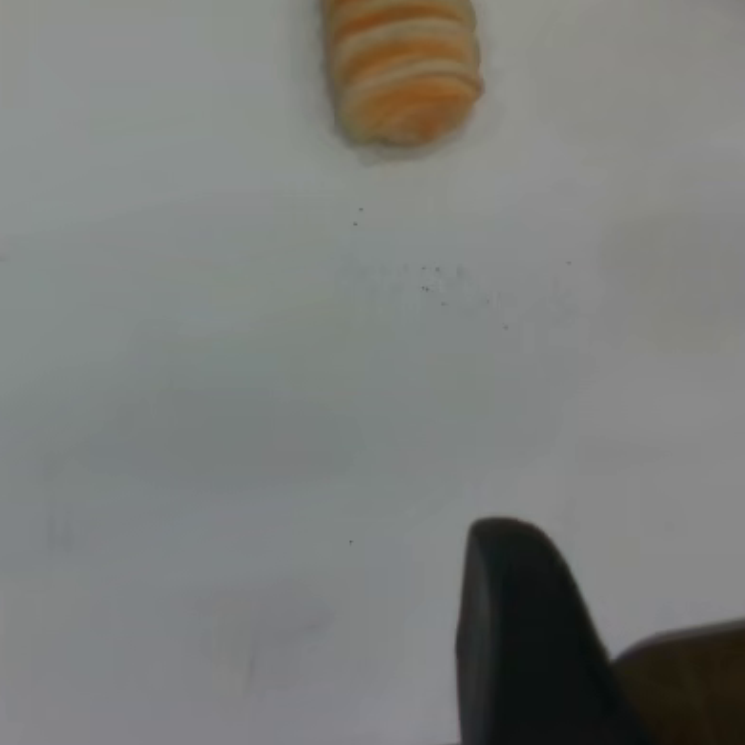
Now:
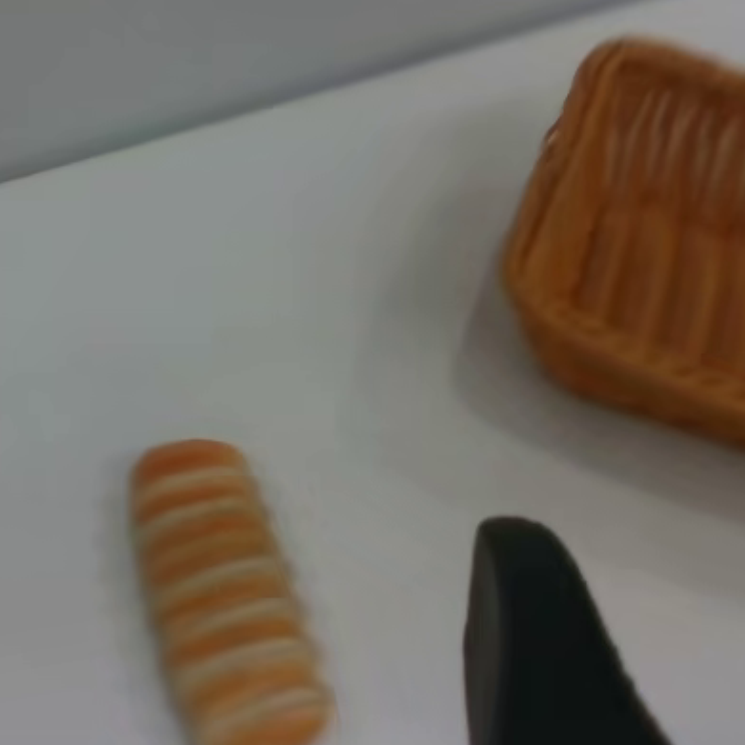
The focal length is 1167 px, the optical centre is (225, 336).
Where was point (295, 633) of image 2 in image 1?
[460, 21]
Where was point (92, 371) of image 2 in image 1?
out of view
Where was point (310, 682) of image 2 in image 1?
[463, 63]
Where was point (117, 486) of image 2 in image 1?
out of view
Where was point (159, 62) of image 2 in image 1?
out of view
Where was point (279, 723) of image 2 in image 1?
[428, 87]
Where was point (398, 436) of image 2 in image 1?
out of view
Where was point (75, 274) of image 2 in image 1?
out of view
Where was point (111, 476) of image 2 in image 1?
out of view
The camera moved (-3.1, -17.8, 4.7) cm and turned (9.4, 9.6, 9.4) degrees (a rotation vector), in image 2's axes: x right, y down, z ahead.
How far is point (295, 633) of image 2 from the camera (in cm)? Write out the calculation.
Same point in image 1: (460, 21)
Lens distortion: small
Corrected for the turn = (460, 21) rotated by (-9.4, -9.6, -9.4) degrees = (221, 206)
Shift in y = 206 - 633 = -427 px
Pixels from centre = 206 - 336 = -130 px
Depth = (focal length * move down - pixels from centre * move ahead) / shift = (1167 * (-17.8) - (-130) * 4.7) / (-427) = (-20772.6 - (-611)) / (-427) = -20161.6 / (-427) = 47.2 cm
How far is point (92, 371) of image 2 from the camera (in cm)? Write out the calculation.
Same point in image 1: out of view, so can't triangulate
Depth by eye: about 59.5 cm
